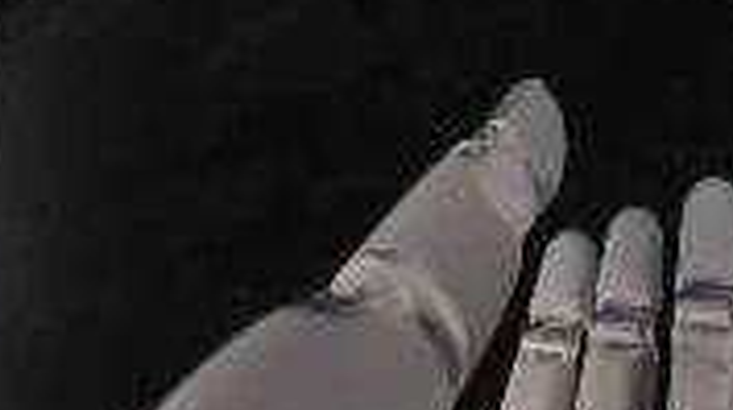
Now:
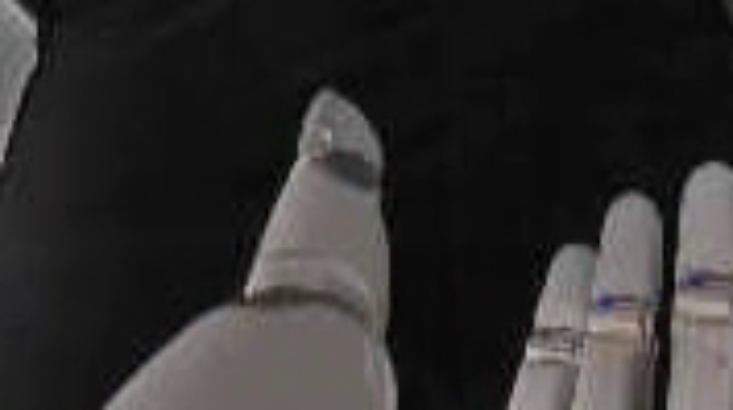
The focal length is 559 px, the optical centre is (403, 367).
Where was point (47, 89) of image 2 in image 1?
[3, 77]
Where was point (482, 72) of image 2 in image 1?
[444, 5]
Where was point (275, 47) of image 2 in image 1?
[230, 4]
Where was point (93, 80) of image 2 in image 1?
[49, 63]
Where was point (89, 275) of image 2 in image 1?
[57, 262]
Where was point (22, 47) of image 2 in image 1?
out of view
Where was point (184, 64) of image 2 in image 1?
[139, 33]
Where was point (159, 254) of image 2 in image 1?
[126, 231]
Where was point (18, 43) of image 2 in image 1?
out of view
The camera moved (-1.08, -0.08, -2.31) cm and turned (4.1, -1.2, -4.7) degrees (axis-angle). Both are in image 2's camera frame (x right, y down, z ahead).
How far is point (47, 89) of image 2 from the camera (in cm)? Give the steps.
Same point in image 1: (3, 77)
Lens distortion: too large to triangulate
Depth by eye ≈ 128.0 cm
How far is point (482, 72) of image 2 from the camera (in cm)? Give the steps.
Same point in image 1: (444, 5)
Lens distortion: too large to triangulate
Depth by eye ≈ 76.6 cm
